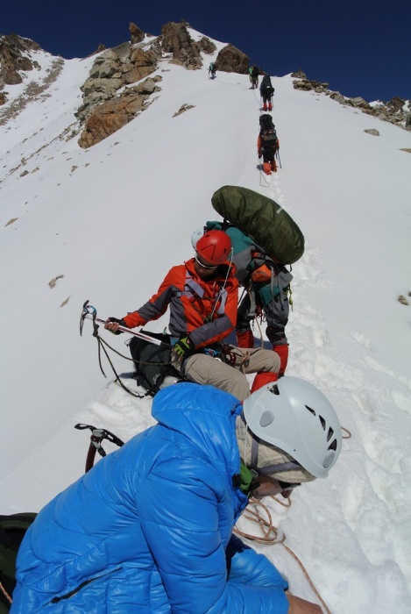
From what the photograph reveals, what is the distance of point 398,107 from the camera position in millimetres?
59125

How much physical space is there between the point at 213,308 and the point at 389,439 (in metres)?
2.05

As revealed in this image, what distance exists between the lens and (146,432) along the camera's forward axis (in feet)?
4.72

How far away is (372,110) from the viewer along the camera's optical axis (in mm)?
26984

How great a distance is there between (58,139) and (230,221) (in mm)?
36961

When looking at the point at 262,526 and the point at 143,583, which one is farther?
the point at 262,526

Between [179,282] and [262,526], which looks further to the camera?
[179,282]

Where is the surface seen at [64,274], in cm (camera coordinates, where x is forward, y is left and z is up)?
(962, 388, 88)

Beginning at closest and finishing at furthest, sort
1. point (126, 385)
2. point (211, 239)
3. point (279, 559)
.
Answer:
point (279, 559) < point (211, 239) < point (126, 385)

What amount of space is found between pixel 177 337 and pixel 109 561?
2222 millimetres

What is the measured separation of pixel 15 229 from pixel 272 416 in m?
17.9

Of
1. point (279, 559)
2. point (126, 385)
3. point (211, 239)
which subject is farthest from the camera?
point (126, 385)

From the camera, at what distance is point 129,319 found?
355 cm

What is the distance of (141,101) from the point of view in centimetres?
2847

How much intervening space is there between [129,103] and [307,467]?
1281 inches

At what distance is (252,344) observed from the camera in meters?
4.45

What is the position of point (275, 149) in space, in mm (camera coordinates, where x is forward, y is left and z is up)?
(10617, -2129, 4777)

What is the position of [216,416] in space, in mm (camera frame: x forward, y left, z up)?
(1409, -42, -440)

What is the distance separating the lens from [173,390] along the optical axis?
1538 millimetres

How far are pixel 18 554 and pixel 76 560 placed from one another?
29 centimetres

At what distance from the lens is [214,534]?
1.27 metres

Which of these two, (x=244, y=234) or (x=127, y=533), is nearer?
(x=127, y=533)

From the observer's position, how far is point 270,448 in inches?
57.1
